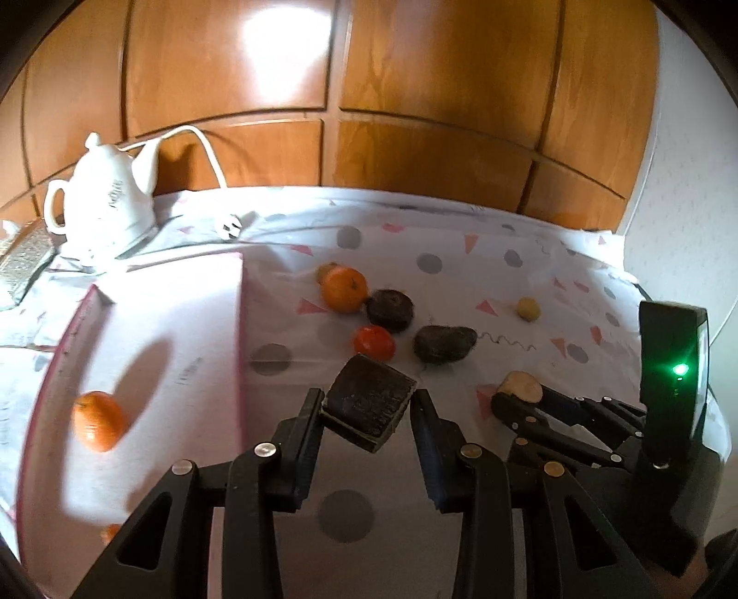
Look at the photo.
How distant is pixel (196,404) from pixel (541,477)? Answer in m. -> 0.192 m
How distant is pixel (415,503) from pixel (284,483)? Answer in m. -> 0.104 m
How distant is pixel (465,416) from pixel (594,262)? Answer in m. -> 0.449 m
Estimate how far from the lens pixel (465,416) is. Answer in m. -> 0.186 m
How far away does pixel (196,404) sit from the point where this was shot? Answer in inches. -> 6.3 in
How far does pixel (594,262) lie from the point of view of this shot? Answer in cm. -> 39.5 cm
